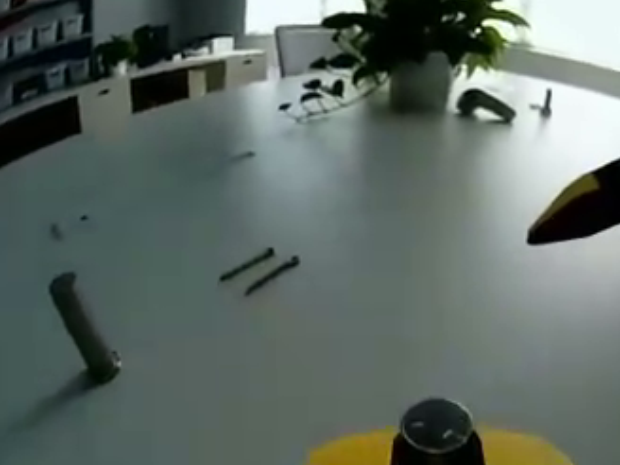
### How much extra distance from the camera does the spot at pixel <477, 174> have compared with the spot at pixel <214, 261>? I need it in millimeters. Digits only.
132

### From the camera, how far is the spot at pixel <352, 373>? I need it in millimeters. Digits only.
207

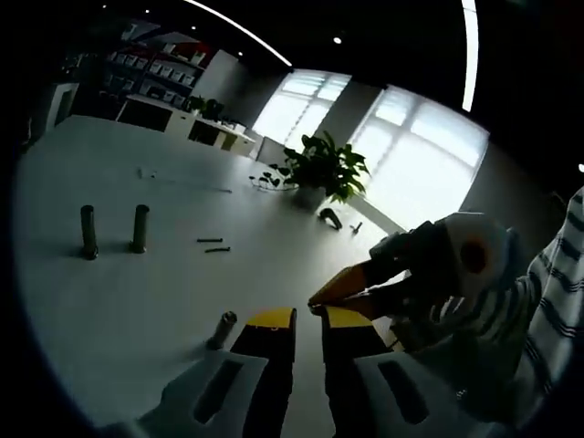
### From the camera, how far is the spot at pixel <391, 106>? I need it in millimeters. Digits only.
2252

